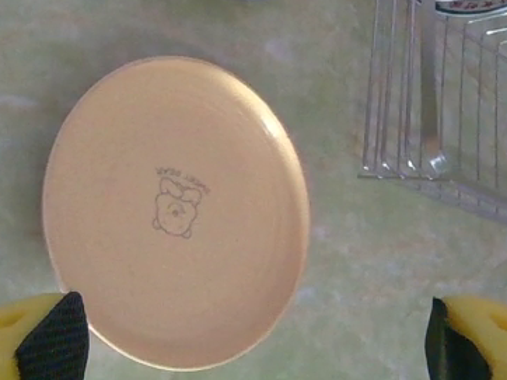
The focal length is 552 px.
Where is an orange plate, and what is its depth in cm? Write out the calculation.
Pixel: (174, 208)
Edge pixels: (175, 58), (175, 369)
Size in the image = 369 - 58 = 311 px
True size ~ 19.6 cm
Depth = focal length * true size / size in the image = 552 * 19.6 / 311 = 34.8 cm
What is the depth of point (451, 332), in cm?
8.6
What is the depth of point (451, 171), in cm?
40.0
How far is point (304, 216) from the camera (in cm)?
41.3
